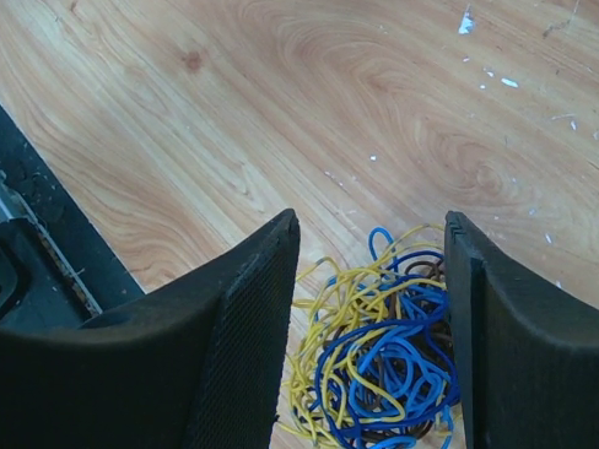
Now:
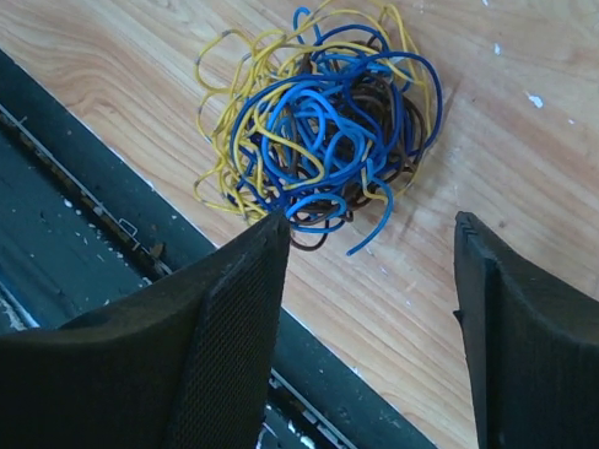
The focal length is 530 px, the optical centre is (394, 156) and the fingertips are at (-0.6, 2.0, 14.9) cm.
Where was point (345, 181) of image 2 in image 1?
[420, 422]
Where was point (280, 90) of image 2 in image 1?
[373, 335]
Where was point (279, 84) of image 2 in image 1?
[371, 327]
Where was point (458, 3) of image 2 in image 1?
[523, 236]
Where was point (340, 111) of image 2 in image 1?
[424, 353]
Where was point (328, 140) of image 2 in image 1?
[411, 386]
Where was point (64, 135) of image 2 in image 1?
[118, 293]
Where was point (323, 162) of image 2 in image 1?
[404, 406]
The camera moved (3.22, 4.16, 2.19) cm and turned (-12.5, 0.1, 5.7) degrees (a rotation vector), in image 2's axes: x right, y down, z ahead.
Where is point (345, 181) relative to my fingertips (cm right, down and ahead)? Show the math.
In image 1: (420, 422)
Lens distortion: small
With the camera's turn undone = (420, 422) rotated by (12.5, -0.1, -5.7) degrees = (436, 286)
Shift in y = 286 − 181 = 105 px
Pixels from centre = 286 − 156 = 130 px
Depth = (focal length × move down − pixels from centre × move ahead) / shift = (530 × 4.16 − 130 × 2.19) / 105 = (2204.8 − 284.7) / 105 = 1920.1 / 105 = 18.3 cm
Right of the camera = (x − centre x) × depth / focal length = (345 − 394) × 18.3 / 530 = -1.7 cm
Down from the camera = (y − centre y) × depth / focal length = (181 − 156) × 18.3 / 530 = 0.9 cm
From the fingertips = (right, down, depth) − fingertips = (-1.7, 0.9, 18.3) − (-0.6, 2.0, 14.9) = (-1.1, -1.1, 3.4) cm
Would closing now pinch that exact spot? no
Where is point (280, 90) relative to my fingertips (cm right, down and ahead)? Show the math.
In image 1: (373, 335)
Lens distortion: small
With the camera's turn undone = (373, 335) rotated by (12.5, -0.1, -5.7) degrees = (385, 215)
Shift in y = 215 − 90 = 125 px
Pixels from centre = 215 − 156 = 59 px
Depth = (focal length × move down − pixels from centre × move ahead) / shift = (530 × 4.16 − 59 × 2.19) / 125 = (2204.8 − 129.21) / 125 = 2075.59 / 125 = 16.6 cm
Right of the camera = (x − centre x) × depth / focal length = (280 − 394) × 16.6 / 530 = -3.6 cm
Down from the camera = (y − centre y) × depth / focal length = (90 − 156) × 16.6 / 530 = -2.1 cm
From the fingertips = (right, down, depth) − fingertips = (-3.6, -2.1, 16.6) − (-0.6, 2.0, 14.9) = (-3.0, -4.1, 1.7) cm
Would closing now pinch that exact spot? no
